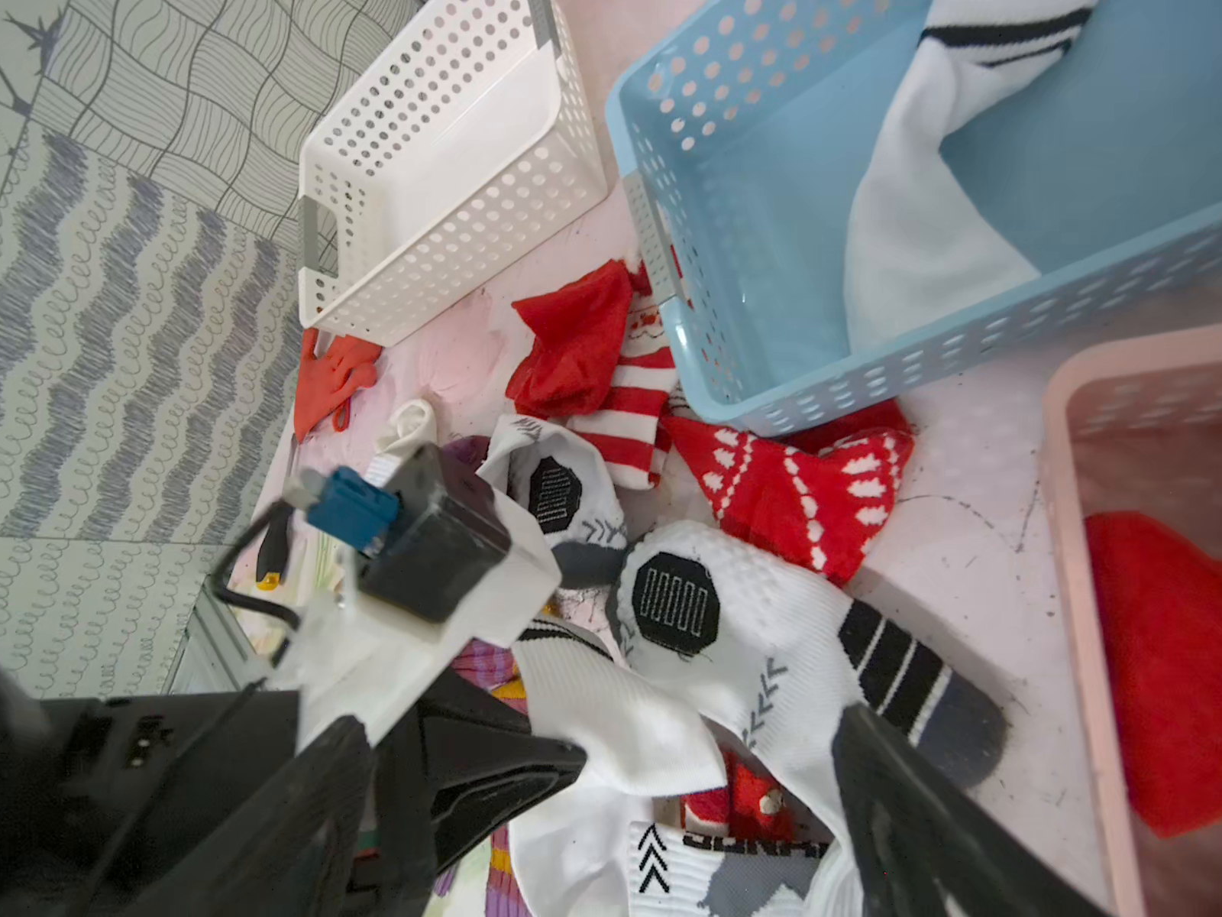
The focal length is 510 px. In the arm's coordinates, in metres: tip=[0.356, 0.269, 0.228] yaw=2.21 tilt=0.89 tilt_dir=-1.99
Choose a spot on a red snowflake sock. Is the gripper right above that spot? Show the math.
Red snowflake sock: at (803, 504)
Going straight down, the gripper lands at: (788, 665)
Error right in the image: about 0.010 m
Error up in the image: about 0.071 m
Image right, in the arm's axes = (cos(yaw), sin(yaw)) = (cos(2.21), sin(2.21)) = (-0.597, 0.803)
Image up, in the arm's axes = (-sin(yaw), cos(yaw)) = (-0.803, -0.597)
Move = error right * image right + error up * image up = 0.010 * (-0.597, 0.803) + 0.071 * (-0.803, -0.597) = (-0.063, -0.034) m
New position = tip + move = (0.356, 0.269) + (-0.063, -0.034) = (0.293, 0.235) m
Length of the move = sqrt((-0.063)^2 + (-0.034)^2) = 0.072 m
Lined up (within 0.02 m)? 0.072 >= 0.02, so no
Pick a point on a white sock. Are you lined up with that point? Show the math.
White sock: at (930, 259)
Going straight down, the gripper lands at: (788, 665)
Error right in the image: about 0.080 m
Error up in the image: about 0.172 m
Image right, in the arm's axes = (cos(yaw), sin(yaw)) = (cos(2.21), sin(2.21)) = (-0.597, 0.803)
Image up, in the arm's axes = (-sin(yaw), cos(yaw)) = (-0.803, -0.597)
Move = error right * image right + error up * image up = 0.080 * (-0.597, 0.803) + 0.172 * (-0.803, -0.597) = (-0.186, -0.038) m
New position = tip + move = (0.356, 0.269) + (-0.186, -0.038) = (0.170, 0.231) m
Length of the move = sqrt((-0.186)^2 + (-0.038)^2) = 0.190 m
Lined up (within 0.02 m)? 0.190 >= 0.02, so no
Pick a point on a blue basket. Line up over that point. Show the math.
Blue basket: at (1154, 163)
Going straight down, the gripper lands at: (788, 665)
Error right in the image: about 0.167 m
Error up in the image: about 0.198 m
Image right, in the arm's axes = (cos(yaw), sin(yaw)) = (cos(2.21), sin(2.21)) = (-0.597, 0.803)
Image up, in the arm's axes = (-sin(yaw), cos(yaw)) = (-0.803, -0.597)
Move = error right * image right + error up * image up = 0.167 * (-0.597, 0.803) + 0.198 * (-0.803, -0.597) = (-0.259, 0.016) m
New position = tip + move = (0.356, 0.269) + (-0.259, 0.016) = (0.097, 0.285) m
Length of the move = sqrt((-0.259)^2 + 0.016^2) = 0.259 m
Lined up to begin with (within 0.02 m)? 0.259 >= 0.02, so no
